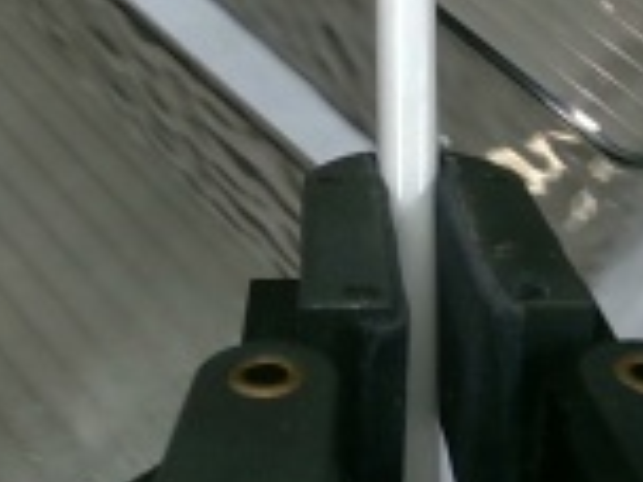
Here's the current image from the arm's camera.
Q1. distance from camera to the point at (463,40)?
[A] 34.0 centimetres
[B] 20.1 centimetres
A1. B

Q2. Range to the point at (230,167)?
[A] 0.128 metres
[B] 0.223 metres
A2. B

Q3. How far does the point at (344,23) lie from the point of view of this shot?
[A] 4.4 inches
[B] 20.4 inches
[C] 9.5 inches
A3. C

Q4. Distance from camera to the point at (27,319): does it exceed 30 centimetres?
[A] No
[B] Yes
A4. A

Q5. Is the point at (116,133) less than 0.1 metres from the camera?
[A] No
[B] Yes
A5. A

